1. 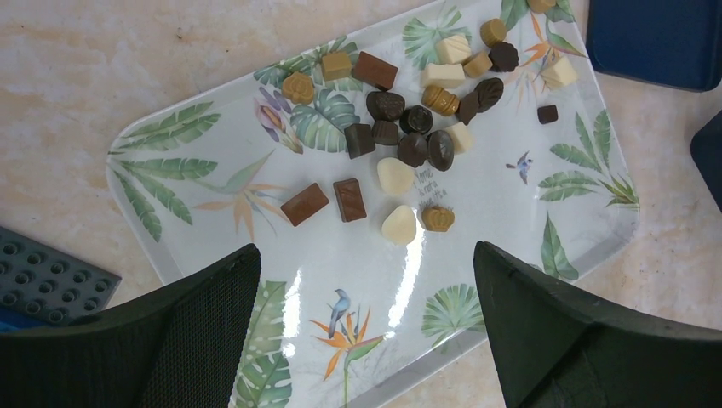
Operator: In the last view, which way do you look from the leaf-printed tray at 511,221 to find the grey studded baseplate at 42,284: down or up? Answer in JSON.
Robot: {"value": "down"}
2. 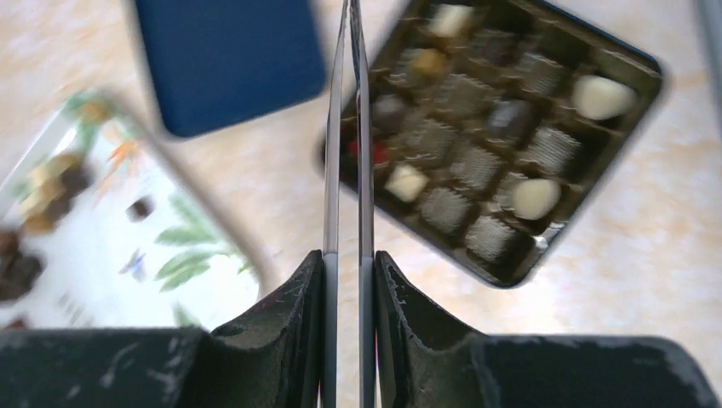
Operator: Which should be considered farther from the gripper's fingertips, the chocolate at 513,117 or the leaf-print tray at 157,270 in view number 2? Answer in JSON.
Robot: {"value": "leaf-print tray"}
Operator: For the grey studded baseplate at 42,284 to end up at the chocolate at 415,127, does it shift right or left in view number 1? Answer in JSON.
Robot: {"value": "right"}
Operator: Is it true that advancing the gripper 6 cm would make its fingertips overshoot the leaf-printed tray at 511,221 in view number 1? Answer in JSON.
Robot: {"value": false}
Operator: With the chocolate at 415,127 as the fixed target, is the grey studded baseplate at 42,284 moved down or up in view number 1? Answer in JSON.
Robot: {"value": "up"}
